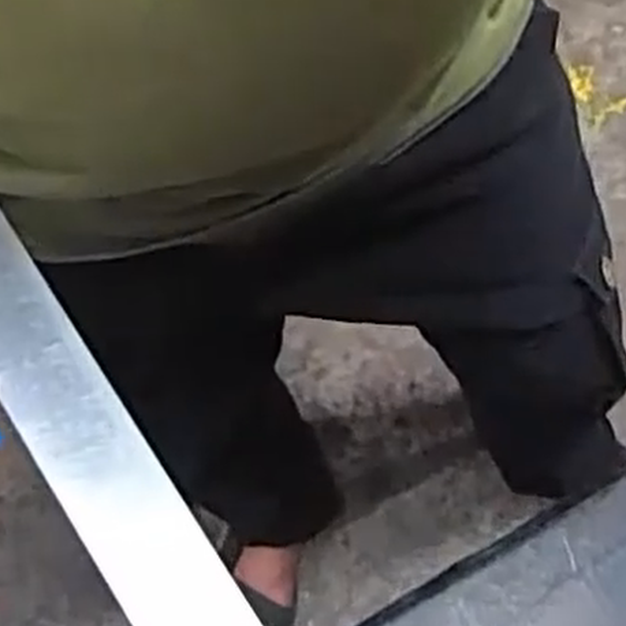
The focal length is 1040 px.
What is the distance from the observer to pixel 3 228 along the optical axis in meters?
0.346

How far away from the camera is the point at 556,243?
607 millimetres

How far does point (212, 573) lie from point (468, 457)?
3.127 feet

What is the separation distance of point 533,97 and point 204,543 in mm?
313

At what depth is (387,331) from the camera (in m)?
1.310

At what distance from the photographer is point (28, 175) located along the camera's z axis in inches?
13.37

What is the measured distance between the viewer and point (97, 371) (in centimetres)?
32.8

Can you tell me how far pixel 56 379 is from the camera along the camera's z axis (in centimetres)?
32.8

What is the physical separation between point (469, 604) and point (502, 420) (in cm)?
64.2

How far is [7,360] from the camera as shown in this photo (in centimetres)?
33.1

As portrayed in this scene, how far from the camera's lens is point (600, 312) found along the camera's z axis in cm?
65.4

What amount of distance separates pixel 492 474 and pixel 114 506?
0.952 metres

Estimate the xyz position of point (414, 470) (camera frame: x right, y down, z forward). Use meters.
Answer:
(0.121, 0.188, 1.221)

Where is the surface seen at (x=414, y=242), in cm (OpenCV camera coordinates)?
(6.1, -4.2, 62.6)

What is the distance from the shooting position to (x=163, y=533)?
0.306 meters

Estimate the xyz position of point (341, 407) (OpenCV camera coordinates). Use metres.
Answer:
(0.035, 0.118, 1.283)

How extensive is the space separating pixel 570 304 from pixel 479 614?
368 mm

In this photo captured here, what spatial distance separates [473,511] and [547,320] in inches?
23.80
